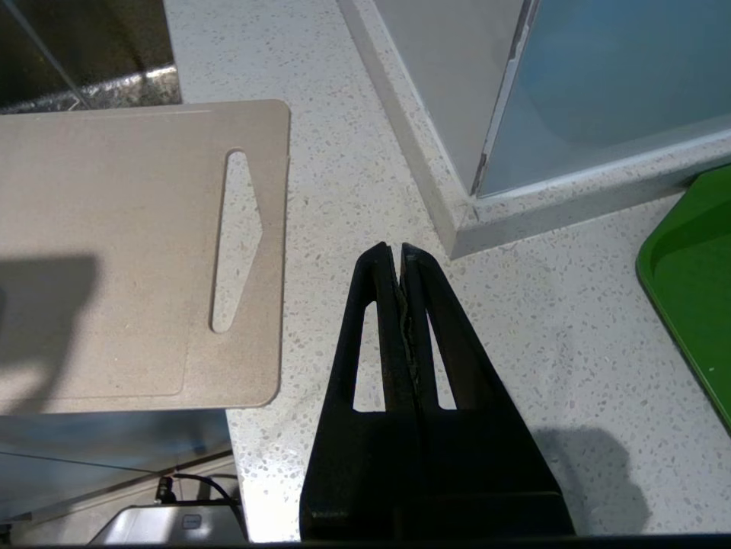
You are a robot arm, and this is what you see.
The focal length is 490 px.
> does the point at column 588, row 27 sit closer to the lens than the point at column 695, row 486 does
yep
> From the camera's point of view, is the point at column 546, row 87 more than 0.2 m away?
yep
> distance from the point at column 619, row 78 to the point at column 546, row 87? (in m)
~0.042 m
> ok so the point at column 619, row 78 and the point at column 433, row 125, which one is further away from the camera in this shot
the point at column 433, row 125
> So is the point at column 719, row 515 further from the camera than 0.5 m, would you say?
nope
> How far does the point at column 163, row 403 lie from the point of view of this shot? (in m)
~0.321 m
